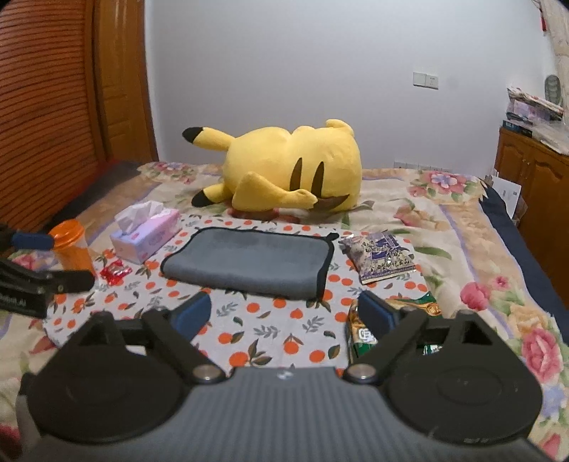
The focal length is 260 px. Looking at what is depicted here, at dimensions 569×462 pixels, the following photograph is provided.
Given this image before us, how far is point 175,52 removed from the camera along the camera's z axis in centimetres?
149.0

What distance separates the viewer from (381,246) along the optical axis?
1.588 feet

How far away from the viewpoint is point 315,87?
1.479 metres

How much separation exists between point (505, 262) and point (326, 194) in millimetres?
501

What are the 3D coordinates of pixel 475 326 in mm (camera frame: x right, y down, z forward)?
(68, 34, 72)

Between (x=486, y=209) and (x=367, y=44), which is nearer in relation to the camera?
(x=486, y=209)

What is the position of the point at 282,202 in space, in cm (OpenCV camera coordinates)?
(-0.9, -7.3, 63.9)

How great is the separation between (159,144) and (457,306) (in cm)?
222.7

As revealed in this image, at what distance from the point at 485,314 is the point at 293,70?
5.358ft

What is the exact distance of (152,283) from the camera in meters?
0.446

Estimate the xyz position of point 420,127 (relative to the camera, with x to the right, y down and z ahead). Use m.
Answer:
(0.865, -0.675, 1.436)

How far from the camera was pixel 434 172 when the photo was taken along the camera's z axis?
89.5 cm

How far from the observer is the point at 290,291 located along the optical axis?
41.3cm

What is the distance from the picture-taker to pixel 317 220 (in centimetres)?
68.8

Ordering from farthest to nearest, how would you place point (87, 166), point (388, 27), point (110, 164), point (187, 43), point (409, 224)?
point (187, 43) > point (388, 27) > point (110, 164) > point (87, 166) > point (409, 224)

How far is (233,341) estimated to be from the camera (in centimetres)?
34.4

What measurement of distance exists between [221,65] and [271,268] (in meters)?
1.654

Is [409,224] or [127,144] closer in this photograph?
[409,224]

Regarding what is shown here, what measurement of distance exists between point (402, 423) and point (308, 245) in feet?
1.622

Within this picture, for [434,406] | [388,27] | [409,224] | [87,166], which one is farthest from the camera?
[388,27]

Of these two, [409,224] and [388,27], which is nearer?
[409,224]

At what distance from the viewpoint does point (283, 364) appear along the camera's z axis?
0.311 metres

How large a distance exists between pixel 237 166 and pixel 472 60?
1671 mm
